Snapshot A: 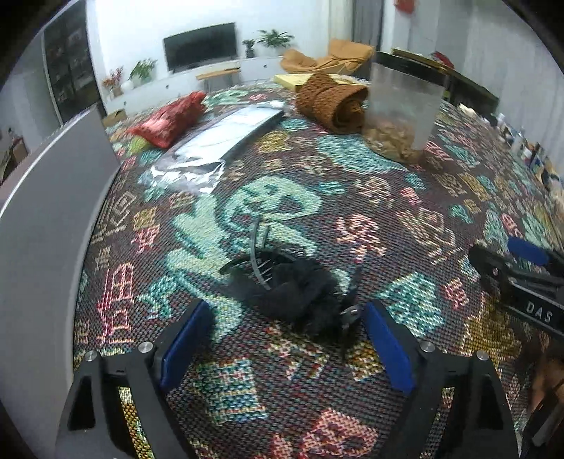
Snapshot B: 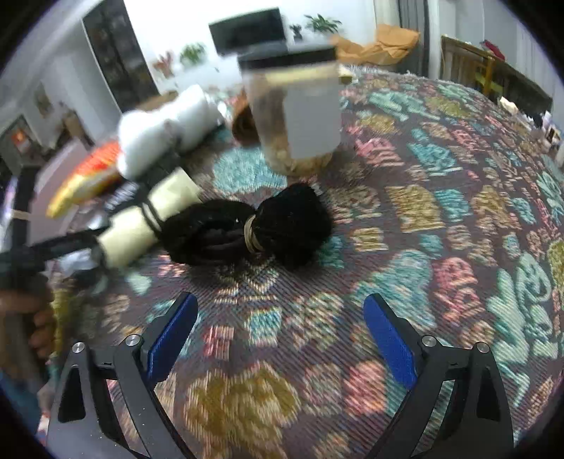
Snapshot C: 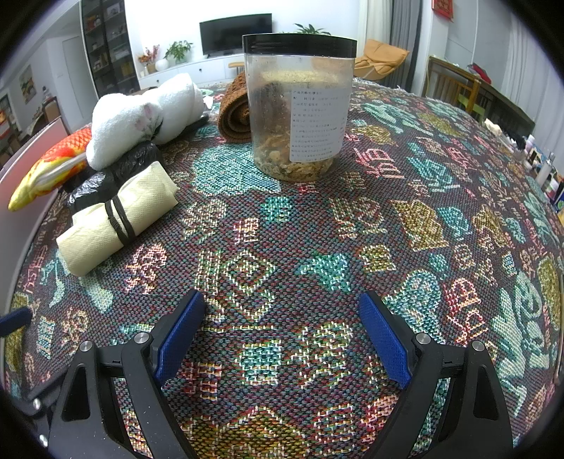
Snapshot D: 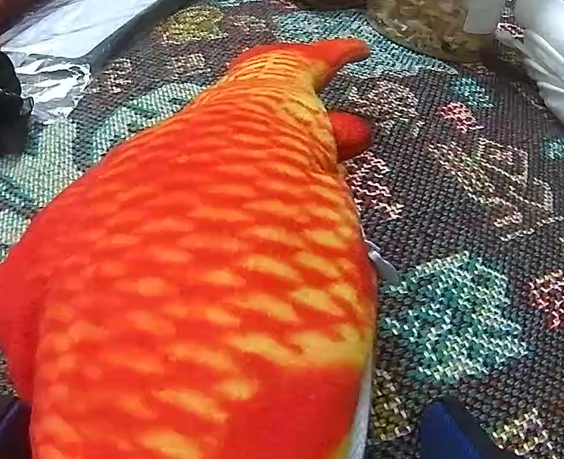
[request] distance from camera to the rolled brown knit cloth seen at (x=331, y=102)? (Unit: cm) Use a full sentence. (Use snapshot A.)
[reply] The rolled brown knit cloth seen at (x=331, y=102) sits 20 centimeters from the camera.
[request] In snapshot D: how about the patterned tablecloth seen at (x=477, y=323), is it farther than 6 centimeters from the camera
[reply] yep
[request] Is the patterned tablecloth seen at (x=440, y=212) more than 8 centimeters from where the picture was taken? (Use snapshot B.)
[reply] yep
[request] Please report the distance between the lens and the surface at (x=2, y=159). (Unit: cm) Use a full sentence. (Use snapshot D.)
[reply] The surface at (x=2, y=159) lies at roughly 16 centimeters from the camera.
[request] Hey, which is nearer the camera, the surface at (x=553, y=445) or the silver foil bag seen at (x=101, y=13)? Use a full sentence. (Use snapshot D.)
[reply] From the camera's viewpoint, the closer of the surface at (x=553, y=445) and the silver foil bag seen at (x=101, y=13) is the surface at (x=553, y=445).
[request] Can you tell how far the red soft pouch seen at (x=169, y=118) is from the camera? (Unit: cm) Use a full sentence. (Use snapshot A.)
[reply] From where the picture was taken, the red soft pouch seen at (x=169, y=118) is about 22 centimeters away.
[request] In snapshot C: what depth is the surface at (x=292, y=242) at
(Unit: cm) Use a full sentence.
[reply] From where the picture was taken, the surface at (x=292, y=242) is about 13 centimeters away.
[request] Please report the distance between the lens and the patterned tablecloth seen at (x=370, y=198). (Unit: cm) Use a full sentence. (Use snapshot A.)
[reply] The image puts the patterned tablecloth seen at (x=370, y=198) at a depth of 16 centimeters.
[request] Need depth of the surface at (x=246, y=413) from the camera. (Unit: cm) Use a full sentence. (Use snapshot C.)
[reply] The estimated depth of the surface at (x=246, y=413) from the camera is 7 centimeters.
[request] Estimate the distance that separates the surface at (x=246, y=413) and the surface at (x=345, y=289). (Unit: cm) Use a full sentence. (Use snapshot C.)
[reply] The actual distance between the surface at (x=246, y=413) and the surface at (x=345, y=289) is close to 8 centimeters.
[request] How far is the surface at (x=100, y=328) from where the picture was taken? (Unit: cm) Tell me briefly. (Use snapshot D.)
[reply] The camera depth at the surface at (x=100, y=328) is 6 centimeters.
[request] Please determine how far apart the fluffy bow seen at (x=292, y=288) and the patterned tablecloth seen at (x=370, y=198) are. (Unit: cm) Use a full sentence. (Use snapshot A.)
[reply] As the crow flies, the fluffy bow seen at (x=292, y=288) to the patterned tablecloth seen at (x=370, y=198) is 11 centimeters.
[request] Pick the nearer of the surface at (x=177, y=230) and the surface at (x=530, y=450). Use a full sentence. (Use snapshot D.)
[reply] In the depth comparison of the surface at (x=177, y=230) and the surface at (x=530, y=450), the closer one is the surface at (x=177, y=230).
